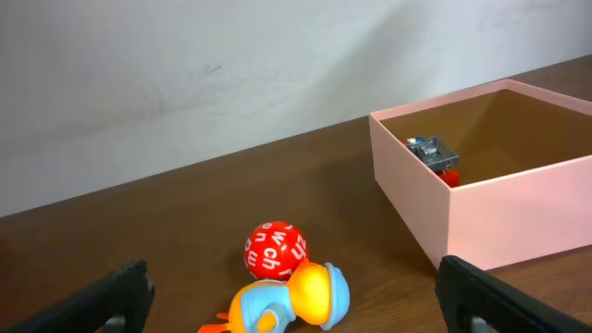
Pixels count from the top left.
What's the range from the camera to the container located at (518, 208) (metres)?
About 0.232 metres
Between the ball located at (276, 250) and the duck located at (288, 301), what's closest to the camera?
The duck
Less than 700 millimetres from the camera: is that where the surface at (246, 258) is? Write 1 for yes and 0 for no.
1
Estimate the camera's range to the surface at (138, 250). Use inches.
About 16.5 inches
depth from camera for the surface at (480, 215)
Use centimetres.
About 23.1 centimetres
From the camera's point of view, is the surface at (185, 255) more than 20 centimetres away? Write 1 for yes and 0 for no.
1
